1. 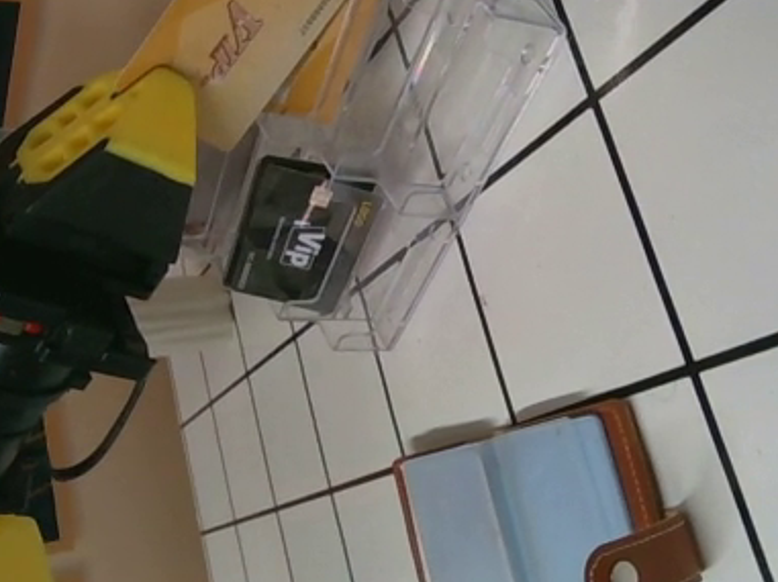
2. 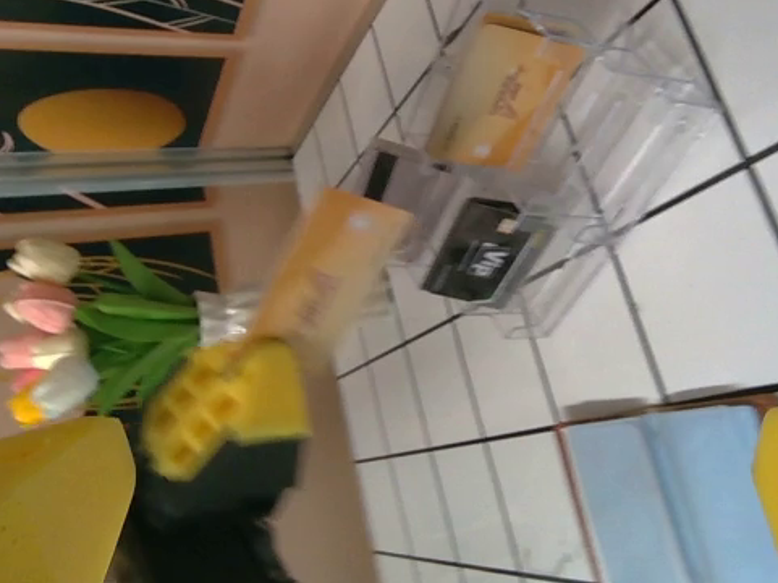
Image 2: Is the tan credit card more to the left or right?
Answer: Right
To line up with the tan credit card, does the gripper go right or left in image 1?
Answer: Left
